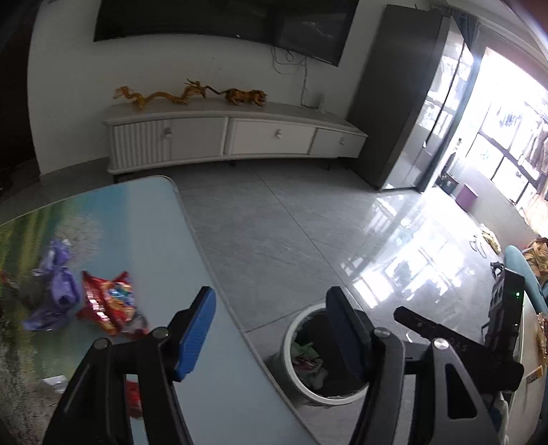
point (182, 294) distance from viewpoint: 8.7in
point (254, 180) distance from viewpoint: 51.4in
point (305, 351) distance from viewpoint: 21.3in
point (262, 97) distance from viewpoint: 45.3in
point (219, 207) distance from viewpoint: 41.4in
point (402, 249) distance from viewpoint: 47.8in
